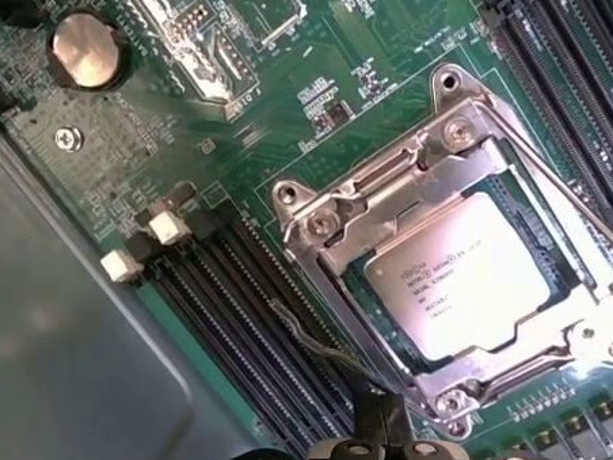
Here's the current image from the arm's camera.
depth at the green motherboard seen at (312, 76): 151 mm
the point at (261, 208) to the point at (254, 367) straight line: 54 mm
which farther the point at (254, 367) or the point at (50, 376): the point at (254, 367)
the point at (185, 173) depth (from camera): 166 mm
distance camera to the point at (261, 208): 165 mm
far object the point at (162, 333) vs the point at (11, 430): the point at (162, 333)
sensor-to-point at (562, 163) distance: 143 mm
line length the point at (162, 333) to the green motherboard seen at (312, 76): 96 mm
